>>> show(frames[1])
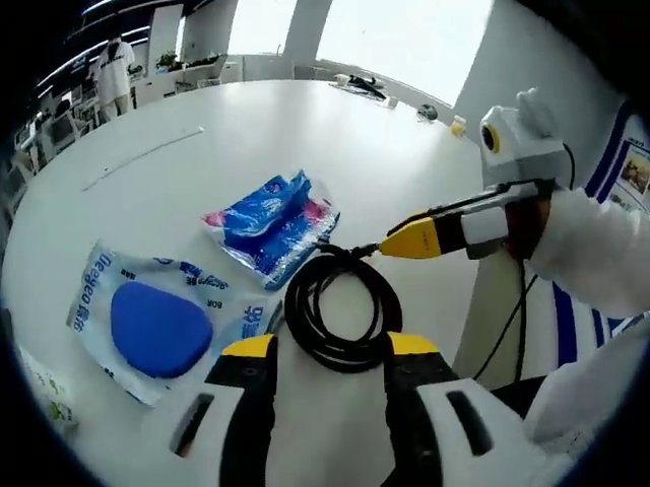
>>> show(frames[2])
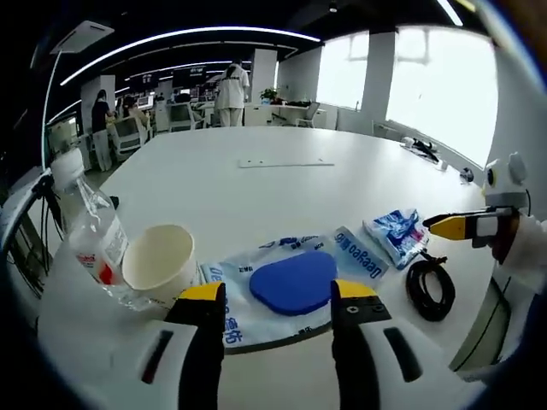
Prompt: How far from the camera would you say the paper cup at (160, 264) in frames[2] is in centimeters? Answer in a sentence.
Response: Looking through the camera, the paper cup at (160, 264) in frames[2] is about 14.0 cm away.

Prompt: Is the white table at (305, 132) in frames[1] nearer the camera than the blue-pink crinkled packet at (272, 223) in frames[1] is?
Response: No.

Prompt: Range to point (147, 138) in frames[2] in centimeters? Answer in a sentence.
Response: Relative to the camera, point (147, 138) in frames[2] sits at a depth of 202.2 cm.

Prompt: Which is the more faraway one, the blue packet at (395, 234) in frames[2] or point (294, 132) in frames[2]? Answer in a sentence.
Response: Given the blue packet at (395, 234) in frames[2] and point (294, 132) in frames[2], the farther one from the lens is point (294, 132) in frames[2].

